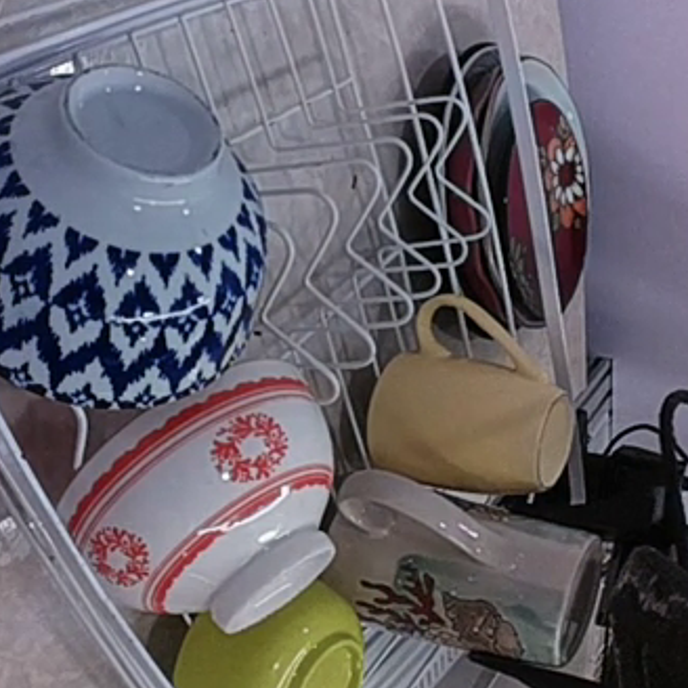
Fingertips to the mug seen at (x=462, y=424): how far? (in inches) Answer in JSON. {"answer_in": 12.2}
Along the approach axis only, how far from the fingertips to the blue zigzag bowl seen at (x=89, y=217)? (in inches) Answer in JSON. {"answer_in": 4.0}
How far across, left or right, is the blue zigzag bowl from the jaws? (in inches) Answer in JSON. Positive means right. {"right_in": -1.9}
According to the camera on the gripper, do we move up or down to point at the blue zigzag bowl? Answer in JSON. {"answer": "up"}
